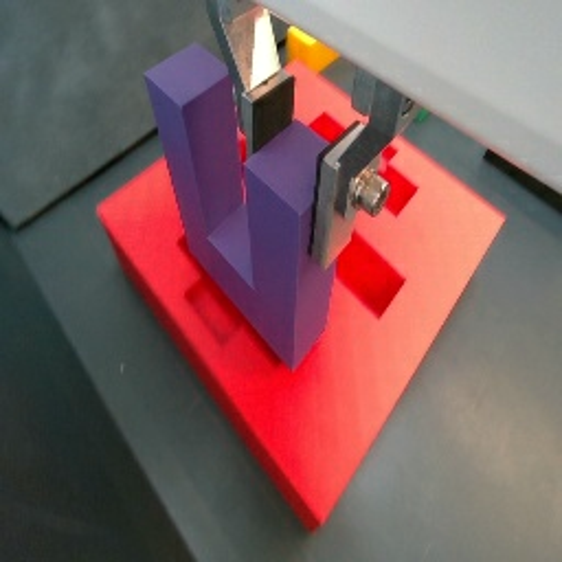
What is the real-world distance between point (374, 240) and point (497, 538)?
0.169 m

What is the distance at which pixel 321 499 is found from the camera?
18.1 cm

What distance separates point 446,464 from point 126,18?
42.2cm

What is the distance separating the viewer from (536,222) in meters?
0.341

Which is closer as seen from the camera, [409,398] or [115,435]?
[115,435]

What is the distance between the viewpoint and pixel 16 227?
1.030ft

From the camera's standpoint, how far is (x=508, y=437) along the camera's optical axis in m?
0.250

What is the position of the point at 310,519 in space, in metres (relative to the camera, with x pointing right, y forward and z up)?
(0.020, 0.192, -0.099)

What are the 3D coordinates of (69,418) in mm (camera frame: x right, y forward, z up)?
(-123, 204, -60)

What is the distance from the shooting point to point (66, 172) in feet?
1.090

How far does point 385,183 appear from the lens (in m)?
0.115

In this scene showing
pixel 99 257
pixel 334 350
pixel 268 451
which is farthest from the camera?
pixel 99 257

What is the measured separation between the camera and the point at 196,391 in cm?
25.8

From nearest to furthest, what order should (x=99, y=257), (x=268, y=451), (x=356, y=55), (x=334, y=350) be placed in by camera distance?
(x=356, y=55) → (x=268, y=451) → (x=334, y=350) → (x=99, y=257)

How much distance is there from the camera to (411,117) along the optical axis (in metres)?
0.103

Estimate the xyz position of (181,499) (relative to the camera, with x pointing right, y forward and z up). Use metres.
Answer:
(-0.062, 0.226, -0.107)

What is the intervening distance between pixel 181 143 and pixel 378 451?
0.657 feet

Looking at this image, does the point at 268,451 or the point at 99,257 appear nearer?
the point at 268,451

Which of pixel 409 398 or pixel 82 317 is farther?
pixel 82 317

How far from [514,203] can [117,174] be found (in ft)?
1.351

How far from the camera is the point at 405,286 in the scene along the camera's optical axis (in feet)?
0.787

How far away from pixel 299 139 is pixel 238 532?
18.4 cm

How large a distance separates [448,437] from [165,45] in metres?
0.395
